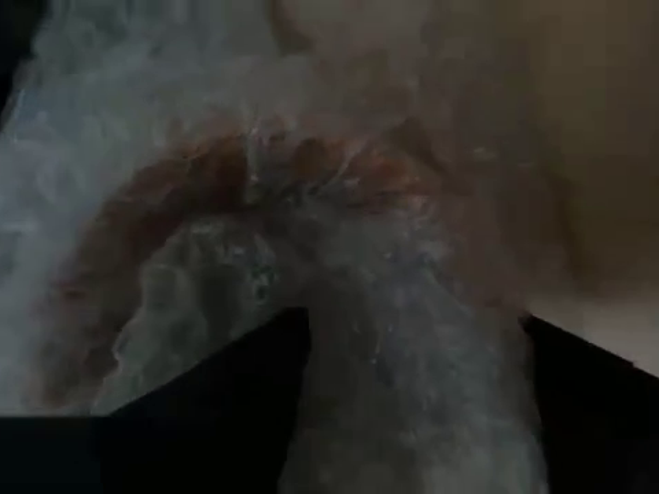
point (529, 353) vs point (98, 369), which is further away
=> In this photo, of point (529, 353) and point (98, 369), the more distant one is point (98, 369).
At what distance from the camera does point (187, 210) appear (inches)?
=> Point (187, 210) appears at a camera distance of 4.0 inches.
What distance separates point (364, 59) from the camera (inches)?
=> From the lens, point (364, 59) is about 4.2 inches away.
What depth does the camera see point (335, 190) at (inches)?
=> The distance between the lens and point (335, 190) is 3.7 inches.
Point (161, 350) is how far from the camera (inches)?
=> The camera sees point (161, 350) at a depth of 4.0 inches.
